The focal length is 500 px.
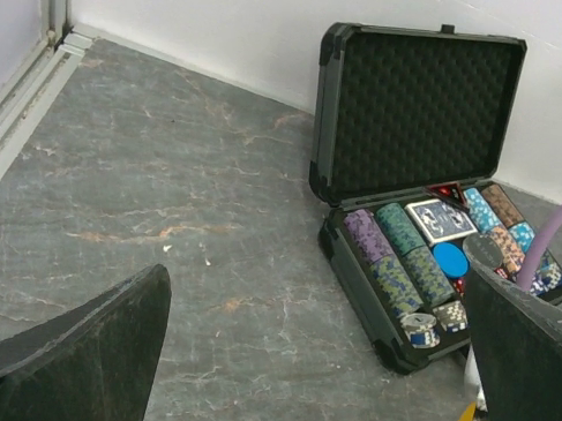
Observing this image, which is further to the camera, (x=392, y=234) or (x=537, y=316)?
(x=392, y=234)

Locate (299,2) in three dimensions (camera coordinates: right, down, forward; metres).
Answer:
(0.027, -0.291, 0.702)

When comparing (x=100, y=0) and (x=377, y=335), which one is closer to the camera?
(x=377, y=335)

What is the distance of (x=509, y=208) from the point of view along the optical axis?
2.319ft

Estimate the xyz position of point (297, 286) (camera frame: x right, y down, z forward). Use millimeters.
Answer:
(20, 89, 585)

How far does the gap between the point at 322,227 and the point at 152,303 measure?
1.600ft

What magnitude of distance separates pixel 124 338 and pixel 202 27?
2.298 ft

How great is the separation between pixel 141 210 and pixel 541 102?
2.063 feet

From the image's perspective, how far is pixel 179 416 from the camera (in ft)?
1.51

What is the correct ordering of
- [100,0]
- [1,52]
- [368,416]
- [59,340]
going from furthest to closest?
[100,0] → [1,52] → [368,416] → [59,340]

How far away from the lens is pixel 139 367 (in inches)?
4.91

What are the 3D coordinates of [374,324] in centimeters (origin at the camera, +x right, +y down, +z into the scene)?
(10.6, 12.9, 55.4)

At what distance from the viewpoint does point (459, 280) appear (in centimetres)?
59.5

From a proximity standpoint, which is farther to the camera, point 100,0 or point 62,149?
point 100,0

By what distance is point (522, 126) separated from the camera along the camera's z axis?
0.80m

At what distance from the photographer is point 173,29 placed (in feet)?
2.47

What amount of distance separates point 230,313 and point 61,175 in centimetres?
24.3

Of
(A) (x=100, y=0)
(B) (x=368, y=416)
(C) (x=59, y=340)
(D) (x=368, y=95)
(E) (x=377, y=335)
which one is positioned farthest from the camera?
(A) (x=100, y=0)

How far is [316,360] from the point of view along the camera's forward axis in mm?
535

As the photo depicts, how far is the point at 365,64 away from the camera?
22.27 inches

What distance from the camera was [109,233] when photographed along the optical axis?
1.812 feet

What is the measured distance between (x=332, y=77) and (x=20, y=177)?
35.5cm

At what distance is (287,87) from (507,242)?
0.40 m
